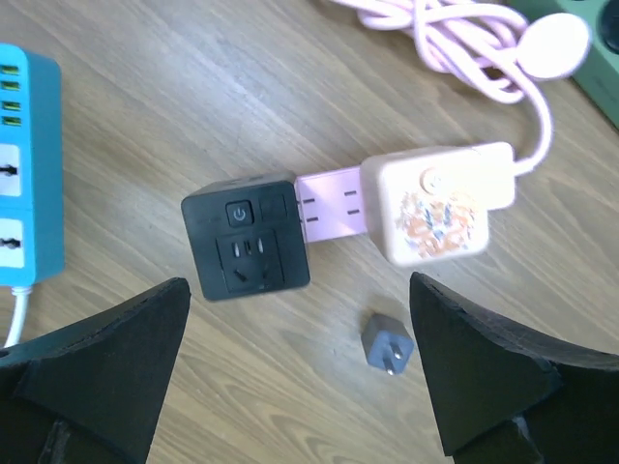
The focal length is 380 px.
Query: Is pixel <560, 375> at less than 100 mm from the camera? Yes or no?
Result: Yes
Query: Measured from the camera, is pixel <474, 237> farther than pixel <598, 65>? Yes or no?
Result: No
Query: Please tell me the depth of pixel <61, 249> as seen from the camera.
Result: About 284 mm
Query: How far away from the viewer does pixel <177, 83> sit?
Result: About 265 mm
Query: What is the Euclidean distance between pixel <61, 249> and pixel <598, 65>?
Result: About 390 mm
Query: How far is pixel <132, 121> from where the picture was taken?
Result: About 270 mm
